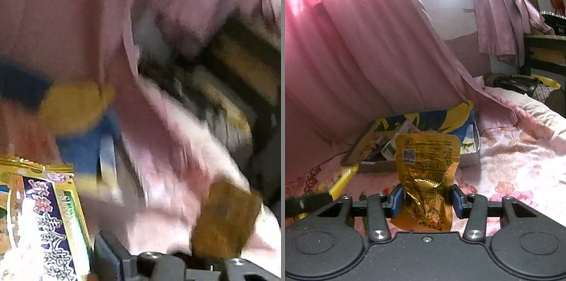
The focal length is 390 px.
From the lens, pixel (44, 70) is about 585 millimeters away.
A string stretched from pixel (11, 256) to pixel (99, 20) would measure 480 millimeters.
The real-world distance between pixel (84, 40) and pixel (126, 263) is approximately 506 millimeters.
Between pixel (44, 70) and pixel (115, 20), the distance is 136 millimeters.
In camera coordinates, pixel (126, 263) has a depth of 112 millimeters.
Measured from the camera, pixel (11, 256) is 125 millimeters away.
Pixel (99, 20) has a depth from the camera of 553 millimeters.
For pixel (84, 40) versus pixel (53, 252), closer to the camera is pixel (53, 252).
